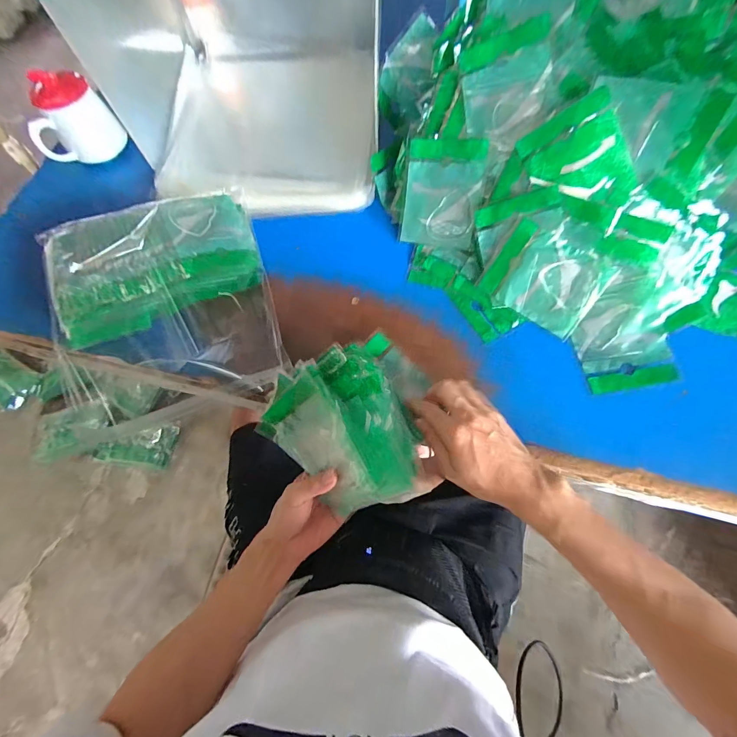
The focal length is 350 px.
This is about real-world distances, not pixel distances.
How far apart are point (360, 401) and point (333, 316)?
0.141m

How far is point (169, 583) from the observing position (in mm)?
987

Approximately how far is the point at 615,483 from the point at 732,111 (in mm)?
430

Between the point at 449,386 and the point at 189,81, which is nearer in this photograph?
the point at 449,386

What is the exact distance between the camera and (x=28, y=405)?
113.2 cm

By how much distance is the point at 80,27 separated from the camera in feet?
1.280

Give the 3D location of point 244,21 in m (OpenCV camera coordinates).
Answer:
(-0.214, -0.600, 0.599)

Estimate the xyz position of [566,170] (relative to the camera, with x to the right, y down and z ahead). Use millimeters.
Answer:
(236, -236, 412)

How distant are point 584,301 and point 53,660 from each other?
5.070 feet

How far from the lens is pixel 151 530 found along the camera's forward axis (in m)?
1.031

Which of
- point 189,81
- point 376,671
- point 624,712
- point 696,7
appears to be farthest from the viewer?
point 624,712

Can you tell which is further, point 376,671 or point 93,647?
point 93,647

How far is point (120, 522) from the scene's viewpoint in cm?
104.3

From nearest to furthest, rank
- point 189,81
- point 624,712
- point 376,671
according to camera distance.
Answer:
point 376,671 → point 189,81 → point 624,712

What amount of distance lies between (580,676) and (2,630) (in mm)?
1569

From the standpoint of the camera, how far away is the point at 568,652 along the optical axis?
0.877 meters

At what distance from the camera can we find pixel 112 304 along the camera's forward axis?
1.370 feet

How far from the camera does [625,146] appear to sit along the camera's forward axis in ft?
1.306

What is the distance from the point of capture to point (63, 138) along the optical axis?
1.665 feet

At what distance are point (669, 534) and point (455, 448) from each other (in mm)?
1076

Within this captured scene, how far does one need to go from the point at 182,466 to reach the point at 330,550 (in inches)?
31.90

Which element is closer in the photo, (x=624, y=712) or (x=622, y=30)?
(x=622, y=30)

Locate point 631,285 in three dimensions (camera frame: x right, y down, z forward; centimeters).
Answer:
(32.0, -10.2, 42.3)
